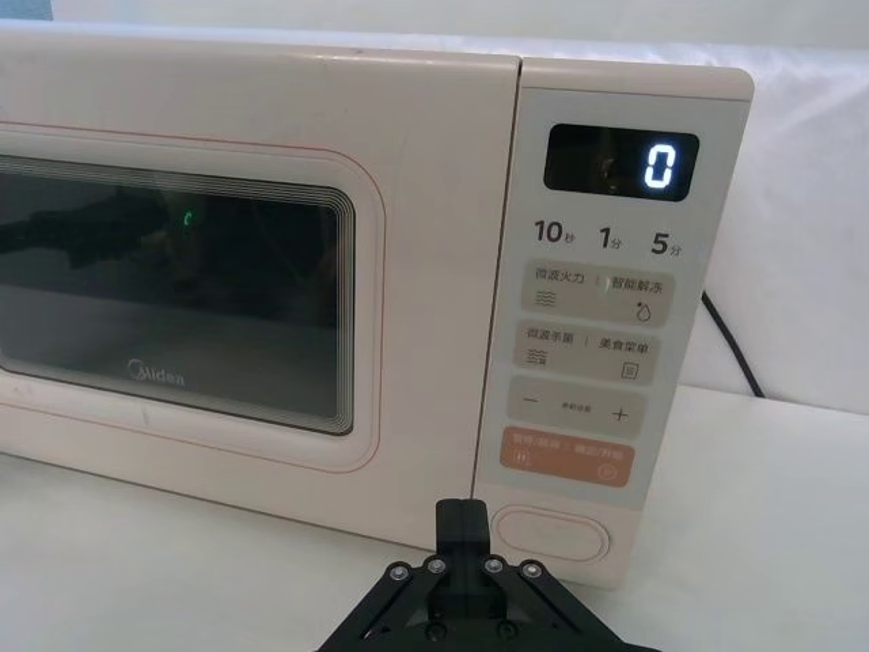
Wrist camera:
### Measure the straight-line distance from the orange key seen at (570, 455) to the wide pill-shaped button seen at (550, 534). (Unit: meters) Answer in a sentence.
The distance from the orange key seen at (570, 455) to the wide pill-shaped button seen at (550, 534) is 0.046 meters.

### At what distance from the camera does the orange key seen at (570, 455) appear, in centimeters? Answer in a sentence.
The orange key seen at (570, 455) has a depth from the camera of 23.9 centimeters.

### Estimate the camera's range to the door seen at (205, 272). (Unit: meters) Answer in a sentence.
Measured from the camera, the door seen at (205, 272) is 0.253 meters away.

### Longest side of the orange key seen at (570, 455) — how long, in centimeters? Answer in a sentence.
Taking its longest dimension, the orange key seen at (570, 455) measures about 5.8 centimeters.

